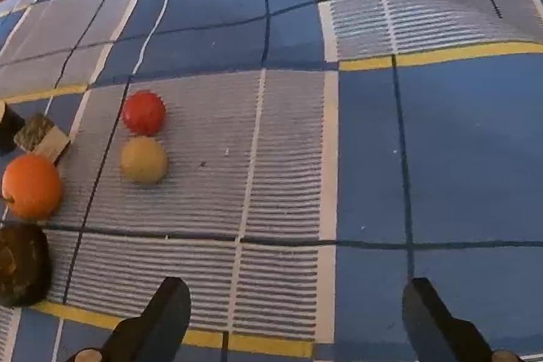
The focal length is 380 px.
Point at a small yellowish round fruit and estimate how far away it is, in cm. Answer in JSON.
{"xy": [143, 160], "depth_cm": 18.1}
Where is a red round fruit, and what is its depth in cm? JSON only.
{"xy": [143, 113], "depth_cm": 19.8}
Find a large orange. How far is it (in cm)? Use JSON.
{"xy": [31, 179], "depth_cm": 17.1}
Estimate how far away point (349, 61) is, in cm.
21.5
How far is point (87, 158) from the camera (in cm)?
21.1
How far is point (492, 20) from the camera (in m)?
0.18
